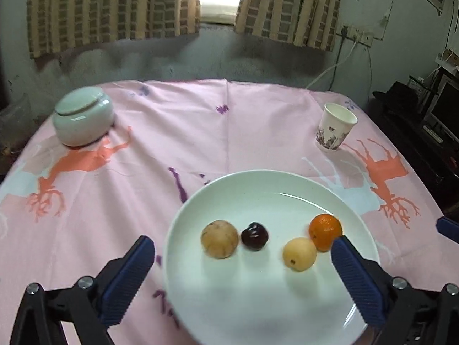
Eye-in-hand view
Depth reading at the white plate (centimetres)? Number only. 18.0
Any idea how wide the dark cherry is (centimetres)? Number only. 3.1
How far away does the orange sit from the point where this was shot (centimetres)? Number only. 23.4
